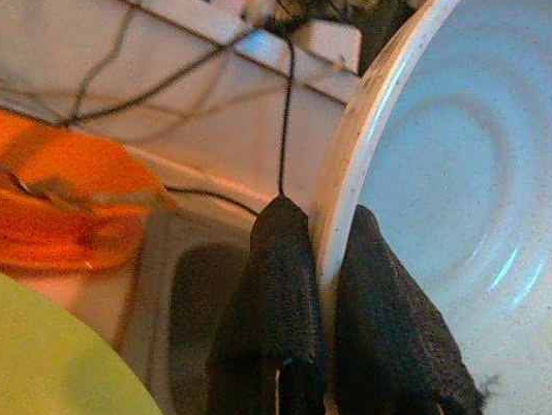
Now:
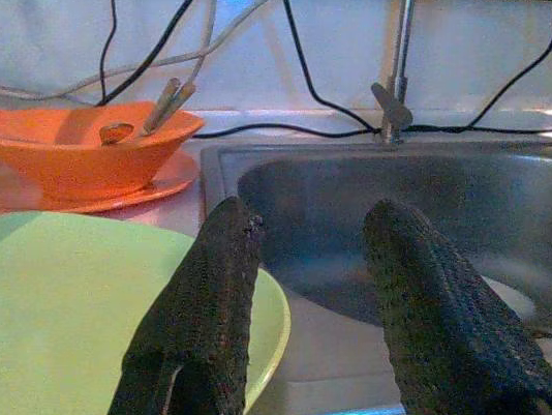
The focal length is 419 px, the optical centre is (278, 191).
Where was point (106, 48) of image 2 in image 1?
[97, 68]
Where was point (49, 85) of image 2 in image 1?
[20, 77]
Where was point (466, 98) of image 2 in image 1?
hidden
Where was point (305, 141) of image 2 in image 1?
hidden
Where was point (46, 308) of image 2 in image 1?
out of view
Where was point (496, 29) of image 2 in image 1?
hidden
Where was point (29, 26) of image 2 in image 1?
[25, 14]
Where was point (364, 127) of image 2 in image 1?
hidden
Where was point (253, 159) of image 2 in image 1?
[200, 234]
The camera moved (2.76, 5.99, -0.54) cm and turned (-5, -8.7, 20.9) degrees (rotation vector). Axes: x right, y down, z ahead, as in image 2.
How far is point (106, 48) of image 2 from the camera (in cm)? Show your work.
Same point in image 1: (97, 68)
Lens distortion: small
Without the rotation = (97, 68) rotated by (5, 8.7, -20.9) degrees = (128, 96)
Disparity in y = 96 − 48 = 48 px
Pixels from centre = 96 − 191 = -95 px
Depth = (focal length × move down − pixels from centre × move ahead) / disparity = (419 × 5.99 − (-95) × (-0.54)) / 48 = (2509.81 − 51.3) / 48 = 2458.51 / 48 = 51.2 cm
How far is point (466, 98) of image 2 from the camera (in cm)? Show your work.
Same point in image 1: hidden, so can't triangulate
Depth by eye ≈ 63.0 cm
